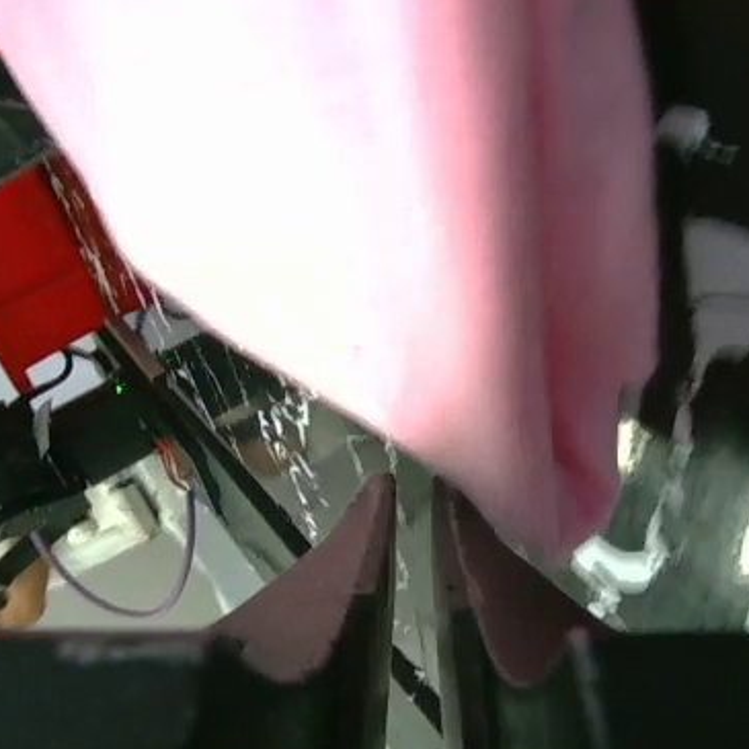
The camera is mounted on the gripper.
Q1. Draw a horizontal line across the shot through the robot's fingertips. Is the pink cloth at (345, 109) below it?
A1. no

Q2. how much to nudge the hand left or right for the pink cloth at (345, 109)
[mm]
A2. left: 7 millimeters

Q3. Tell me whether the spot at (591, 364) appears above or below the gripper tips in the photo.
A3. above

